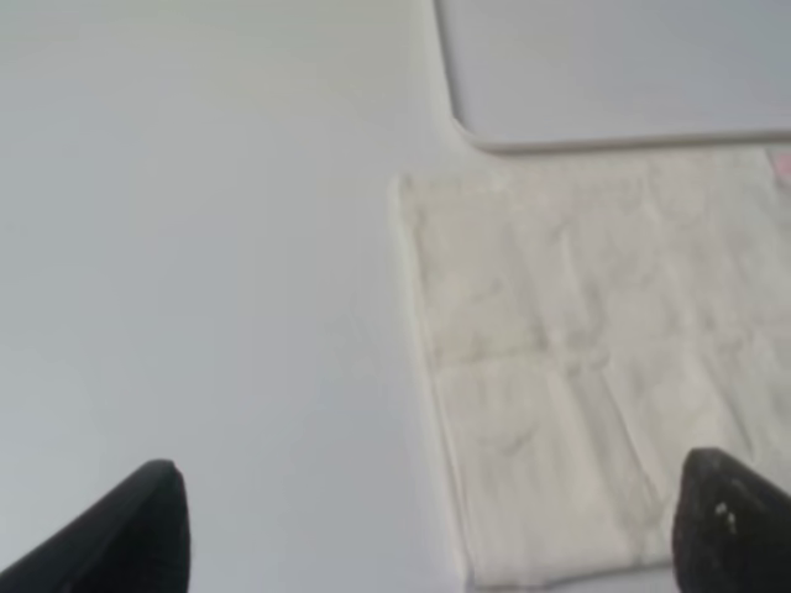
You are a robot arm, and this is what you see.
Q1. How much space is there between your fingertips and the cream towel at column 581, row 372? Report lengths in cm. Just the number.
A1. 30.1

